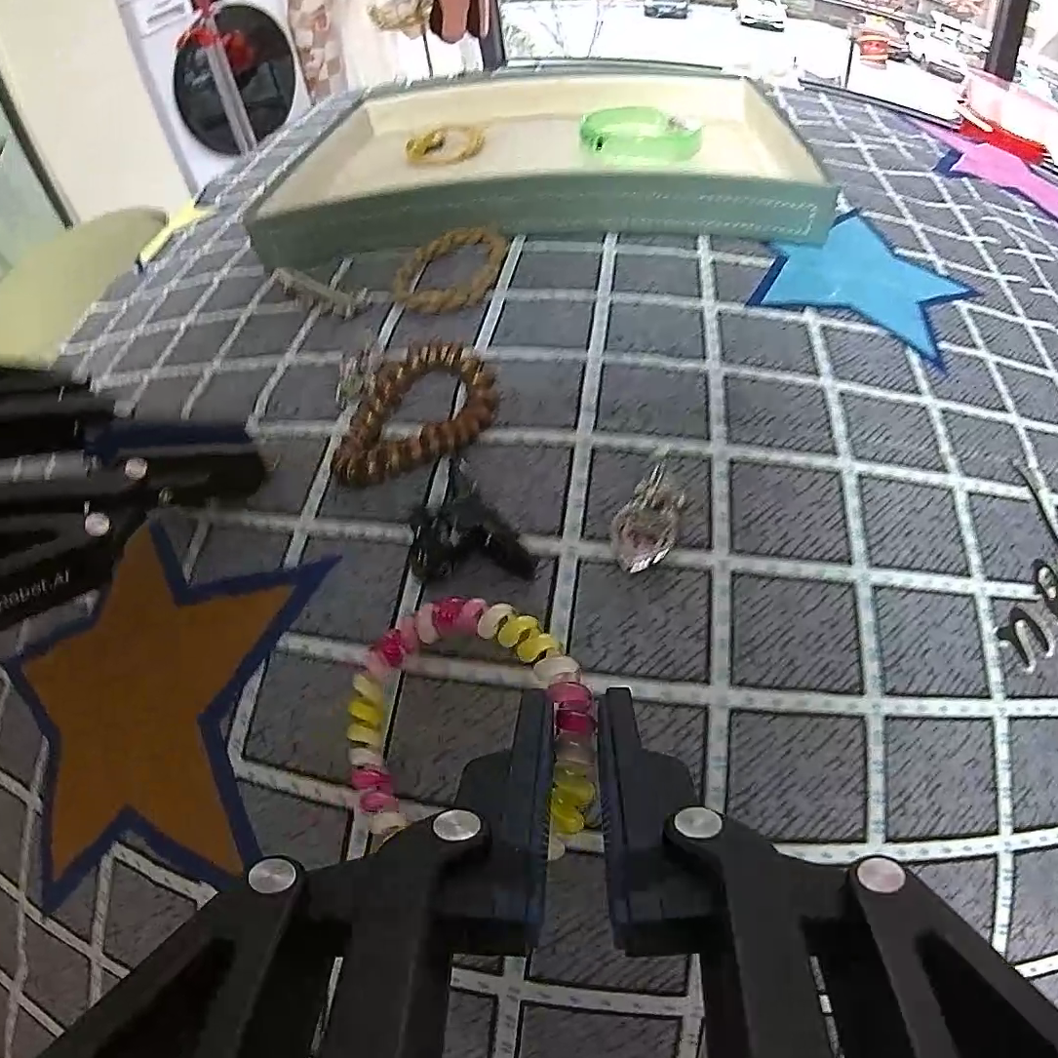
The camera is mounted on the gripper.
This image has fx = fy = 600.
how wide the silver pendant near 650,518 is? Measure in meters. roughly 0.018 m
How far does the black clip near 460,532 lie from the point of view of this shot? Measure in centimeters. Depth: 15.5 cm.
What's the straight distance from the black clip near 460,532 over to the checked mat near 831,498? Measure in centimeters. Just about 11.1 cm.
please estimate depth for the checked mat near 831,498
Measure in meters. Its depth is about 0.173 m.
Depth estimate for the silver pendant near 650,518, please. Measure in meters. I'd estimate 0.169 m.
